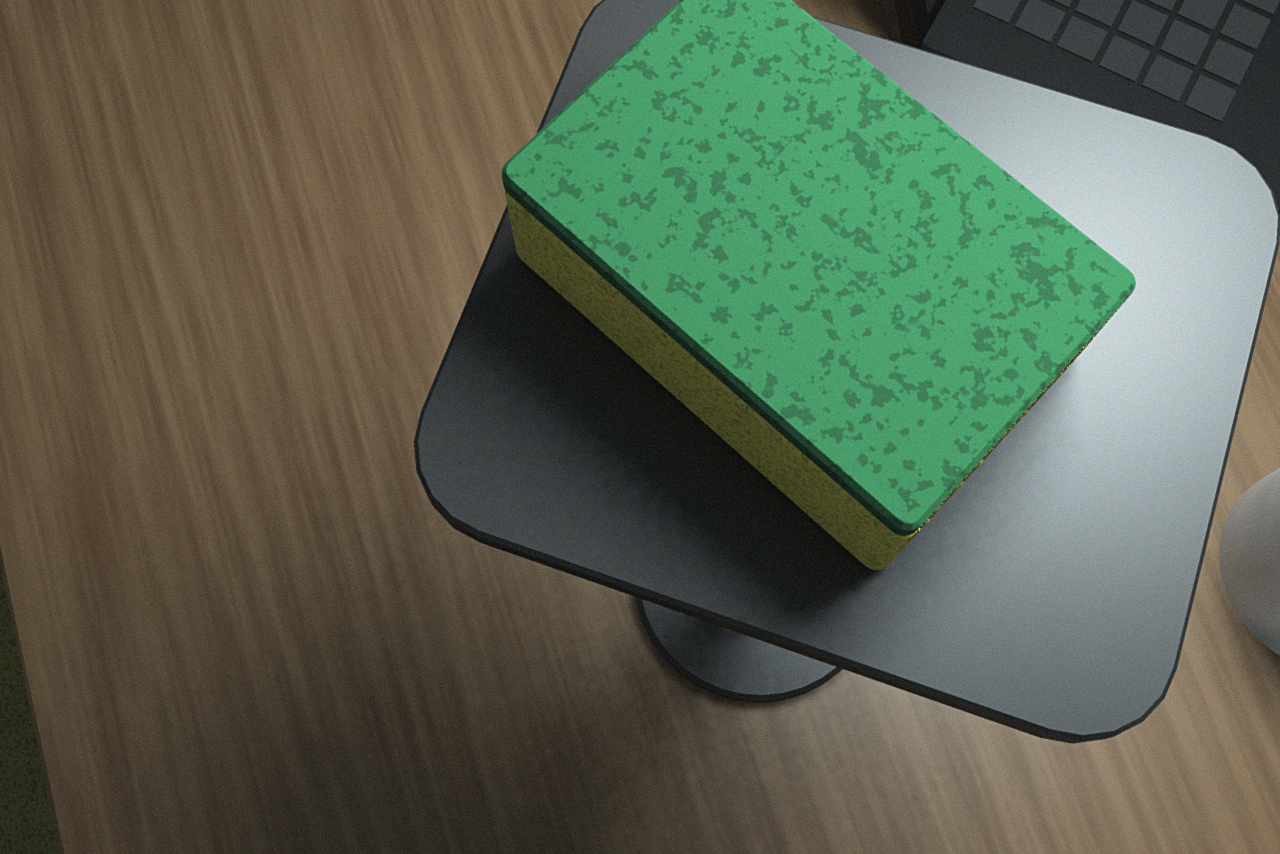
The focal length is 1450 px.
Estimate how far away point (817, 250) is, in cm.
25.6
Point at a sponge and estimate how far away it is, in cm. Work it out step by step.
Position in the image: (808, 261)
Endpoints: (606, 69), (1010, 429)
Apparent span = √((1010 − 606)² + (429 − 69)²) = 541 px
Physical span ≈ 9.8 cm
Depth = focal length × physical span / apparent span = 1450 × 9.8 / 541 = 26.3 cm
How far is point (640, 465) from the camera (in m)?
0.28
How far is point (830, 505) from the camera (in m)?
0.26
